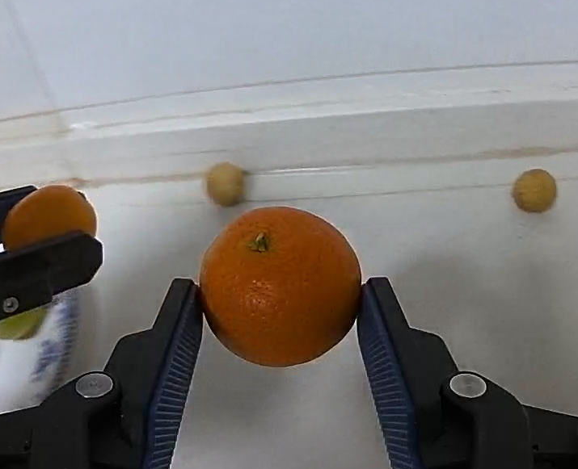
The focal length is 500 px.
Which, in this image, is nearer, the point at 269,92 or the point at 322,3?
the point at 322,3

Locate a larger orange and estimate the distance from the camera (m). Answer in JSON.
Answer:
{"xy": [280, 286], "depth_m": 0.111}

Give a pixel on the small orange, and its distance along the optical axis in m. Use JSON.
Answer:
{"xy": [50, 216], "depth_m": 0.151}

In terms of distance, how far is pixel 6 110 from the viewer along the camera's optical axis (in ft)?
1.171

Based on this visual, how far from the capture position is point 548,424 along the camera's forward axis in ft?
0.239

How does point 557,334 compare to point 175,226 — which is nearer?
point 557,334

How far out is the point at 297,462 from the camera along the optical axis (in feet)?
0.682

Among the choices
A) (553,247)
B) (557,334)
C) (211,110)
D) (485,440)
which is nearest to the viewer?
(485,440)

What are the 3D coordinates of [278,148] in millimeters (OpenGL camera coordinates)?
(-7, 59, -336)

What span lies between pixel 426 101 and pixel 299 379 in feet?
0.613

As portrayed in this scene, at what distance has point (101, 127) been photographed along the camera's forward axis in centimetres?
35.6

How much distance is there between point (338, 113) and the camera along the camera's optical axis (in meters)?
0.312

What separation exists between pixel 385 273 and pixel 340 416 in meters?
0.087

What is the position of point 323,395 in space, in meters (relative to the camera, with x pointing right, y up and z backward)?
(0.017, -0.077, -0.230)

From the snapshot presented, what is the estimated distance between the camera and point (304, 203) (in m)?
0.325

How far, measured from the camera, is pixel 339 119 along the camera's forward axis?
314 millimetres

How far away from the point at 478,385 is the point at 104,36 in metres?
0.313

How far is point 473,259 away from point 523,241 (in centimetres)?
3.4

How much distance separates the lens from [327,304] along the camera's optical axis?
0.113m
